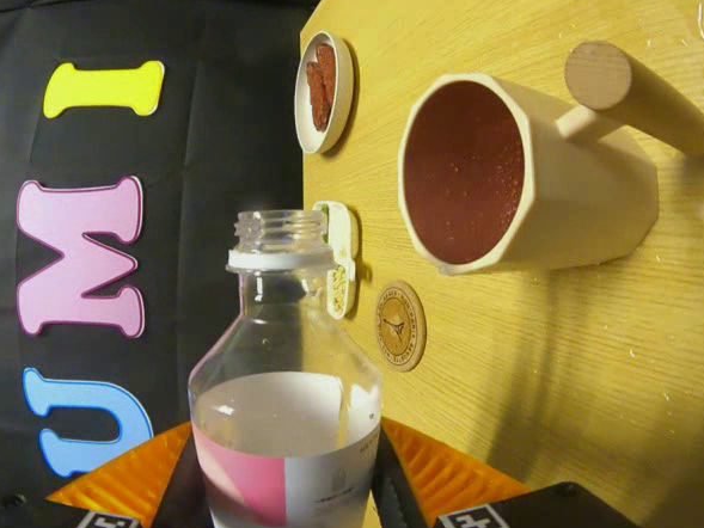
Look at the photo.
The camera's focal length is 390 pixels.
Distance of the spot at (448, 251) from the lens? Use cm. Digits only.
16.5
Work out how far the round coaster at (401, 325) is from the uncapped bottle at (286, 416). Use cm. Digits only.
28.0
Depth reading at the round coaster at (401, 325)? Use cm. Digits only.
36.9
